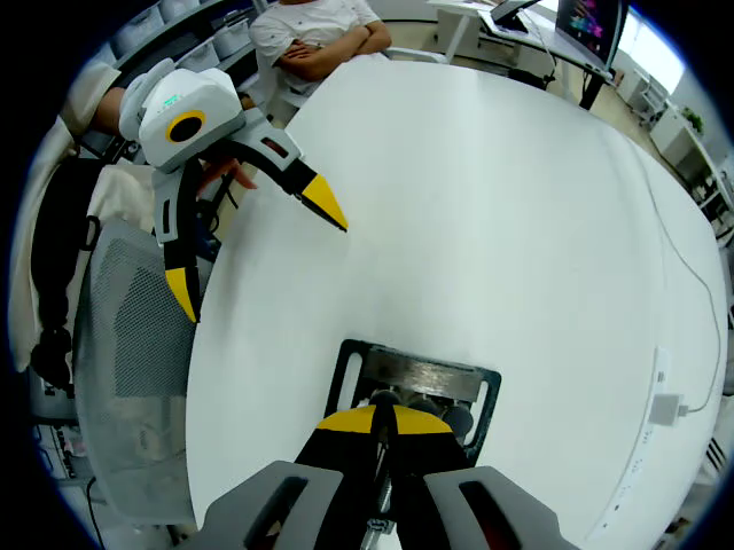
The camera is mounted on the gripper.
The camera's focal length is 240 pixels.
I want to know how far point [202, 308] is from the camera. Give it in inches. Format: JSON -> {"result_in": 9.1}
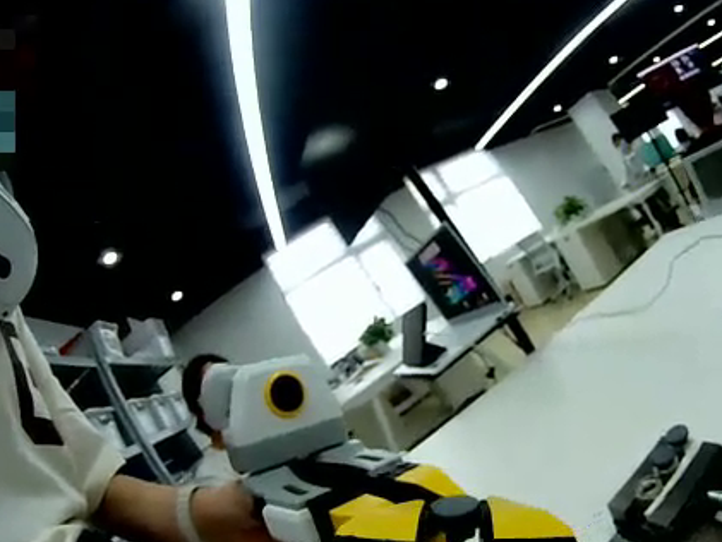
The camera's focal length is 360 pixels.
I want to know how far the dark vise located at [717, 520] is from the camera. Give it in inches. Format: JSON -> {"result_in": 4.1}
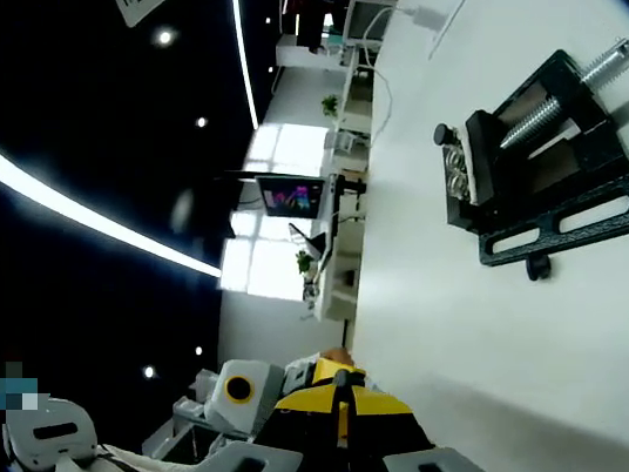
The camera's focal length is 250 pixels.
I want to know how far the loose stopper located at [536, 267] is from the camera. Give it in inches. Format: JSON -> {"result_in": 4.2}
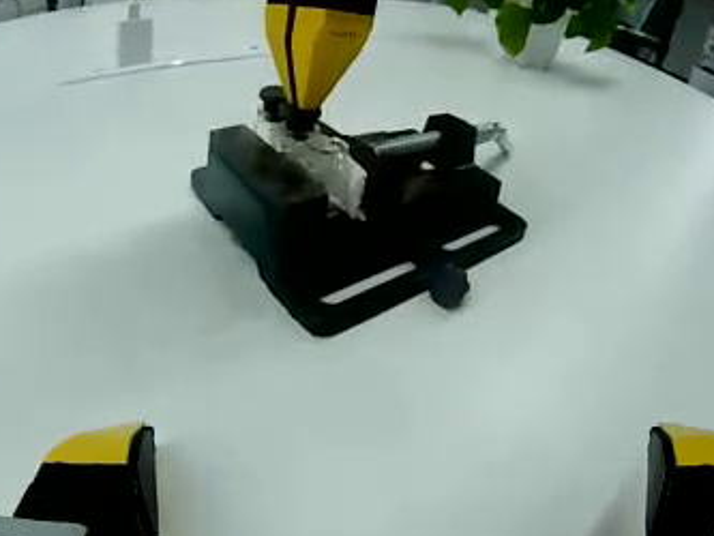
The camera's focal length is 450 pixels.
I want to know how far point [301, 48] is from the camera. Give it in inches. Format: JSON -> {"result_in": 6.4}
